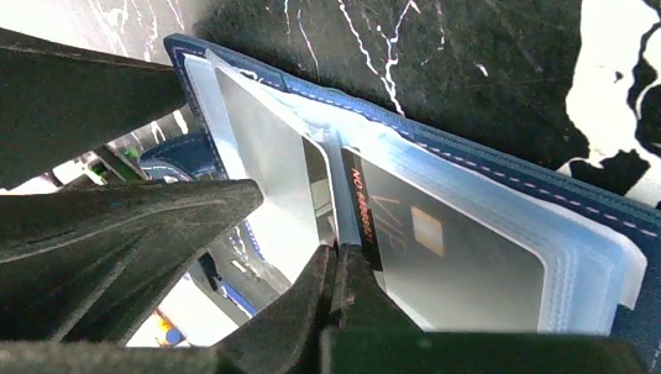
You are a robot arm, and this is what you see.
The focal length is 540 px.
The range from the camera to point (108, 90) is 18 cm.
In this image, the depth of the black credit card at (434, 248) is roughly 12 cm.
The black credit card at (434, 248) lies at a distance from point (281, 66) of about 6 cm.
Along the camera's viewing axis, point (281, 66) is 14 cm out.
